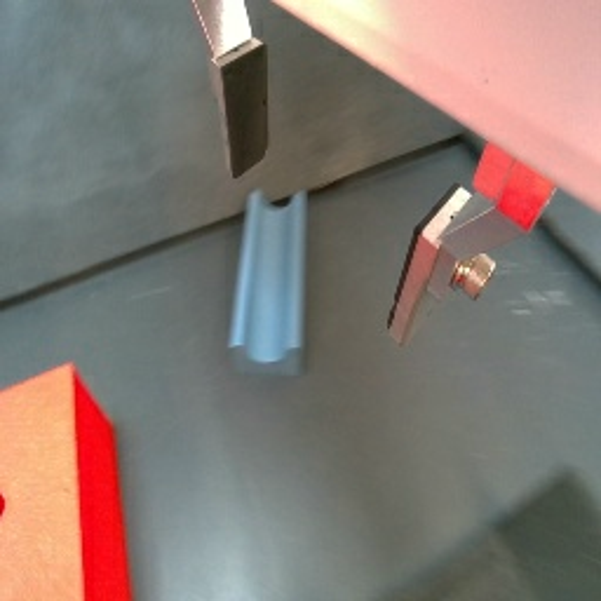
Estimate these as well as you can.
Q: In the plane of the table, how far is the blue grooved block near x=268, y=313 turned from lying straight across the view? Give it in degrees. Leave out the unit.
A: 88
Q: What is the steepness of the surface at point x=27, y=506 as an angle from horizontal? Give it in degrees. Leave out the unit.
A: 1
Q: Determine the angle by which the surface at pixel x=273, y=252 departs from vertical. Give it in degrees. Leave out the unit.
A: 77
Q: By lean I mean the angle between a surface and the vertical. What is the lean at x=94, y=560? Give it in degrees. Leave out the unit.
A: 0
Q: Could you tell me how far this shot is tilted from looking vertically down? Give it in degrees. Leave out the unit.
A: 39
